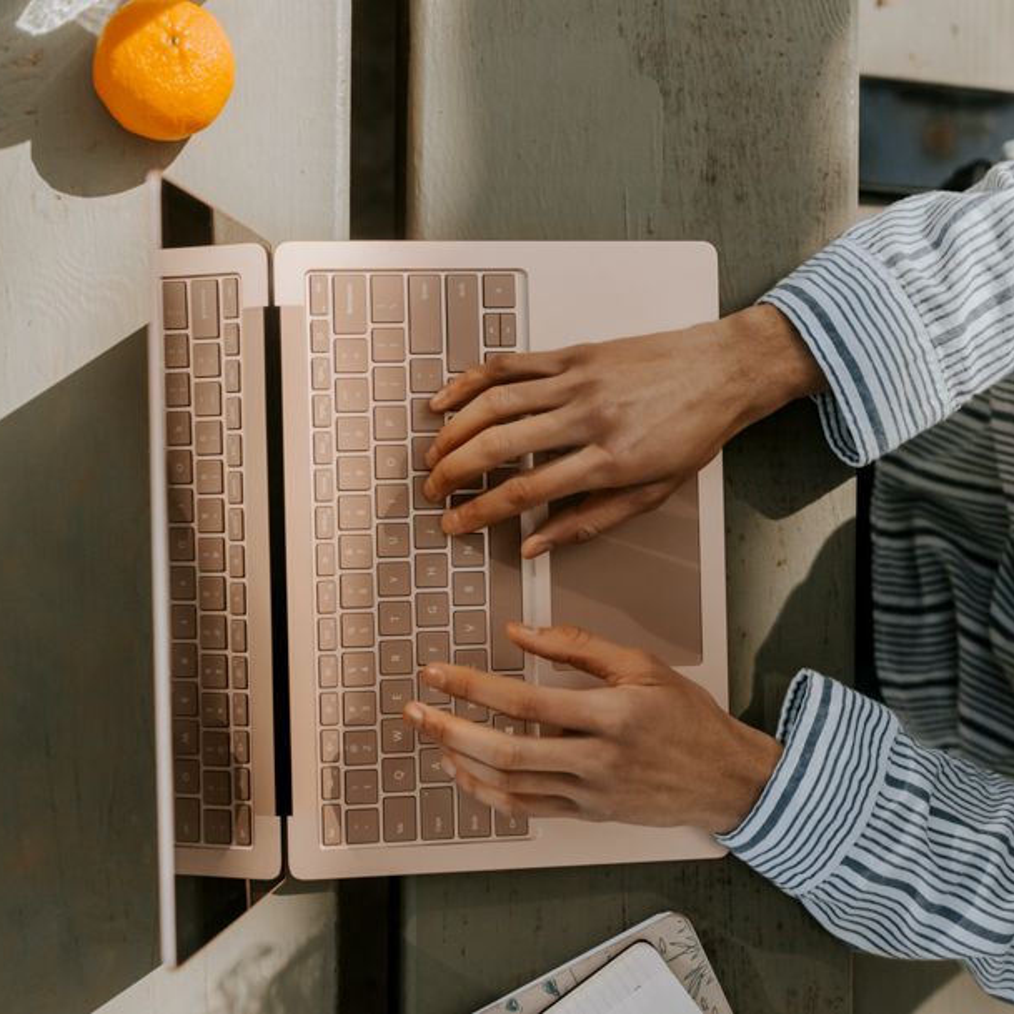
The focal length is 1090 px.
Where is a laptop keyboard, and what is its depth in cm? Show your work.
Position in the image: (398, 548)
Endpoints: (398, 841), (403, 278)
Apparent size = sqrt((403 - 398)**2 + (841 - 278)**2) = 563 px
Physical size ~ 27.2 cm
Distance from the camera = focal length * physical size / apparent size = 1090 * 27.2 / 563 = 52.7 cm
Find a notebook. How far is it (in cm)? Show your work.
Position in the image: (373, 556)
Endpoints: (335, 876), (427, 247)
Apparent size = sqrt((427 - 335)**2 + (876 - 247)**2) = 636 px
Physical size ~ 30.6 cm
Distance from the camera = focal length * physical size / apparent size = 1090 * 30.6 / 636 = 52.4 cm
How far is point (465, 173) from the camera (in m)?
0.57
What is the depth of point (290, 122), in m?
0.57
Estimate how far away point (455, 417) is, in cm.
51.6
